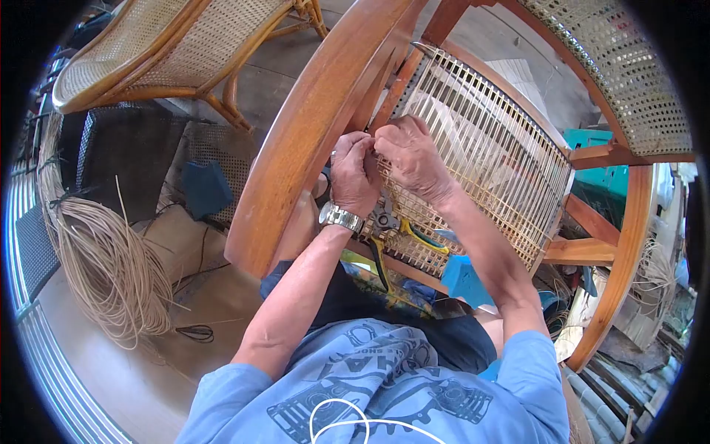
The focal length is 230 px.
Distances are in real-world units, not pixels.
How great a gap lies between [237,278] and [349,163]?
29.02 inches

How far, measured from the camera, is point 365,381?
0.197 m

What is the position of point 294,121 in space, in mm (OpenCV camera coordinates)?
(-36, -65, 117)

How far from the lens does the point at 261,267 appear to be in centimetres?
13.8

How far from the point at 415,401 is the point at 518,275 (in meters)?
0.235

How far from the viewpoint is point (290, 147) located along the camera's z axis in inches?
4.75

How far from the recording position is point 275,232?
133 mm

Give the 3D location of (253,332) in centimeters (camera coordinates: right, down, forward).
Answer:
(-14.3, 13.8, 27.3)

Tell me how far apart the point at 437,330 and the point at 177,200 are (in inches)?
46.64

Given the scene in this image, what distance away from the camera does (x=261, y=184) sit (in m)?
0.126

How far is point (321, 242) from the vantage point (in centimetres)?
33.3

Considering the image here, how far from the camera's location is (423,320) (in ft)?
1.715

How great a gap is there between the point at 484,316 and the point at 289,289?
1.585 feet

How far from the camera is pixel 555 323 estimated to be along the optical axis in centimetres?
69.6

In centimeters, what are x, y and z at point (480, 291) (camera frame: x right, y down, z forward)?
(24.3, 11.2, 38.5)

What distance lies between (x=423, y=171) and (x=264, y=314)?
29.8 centimetres

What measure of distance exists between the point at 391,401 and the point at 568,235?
3.882 ft

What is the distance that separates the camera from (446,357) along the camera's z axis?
441mm
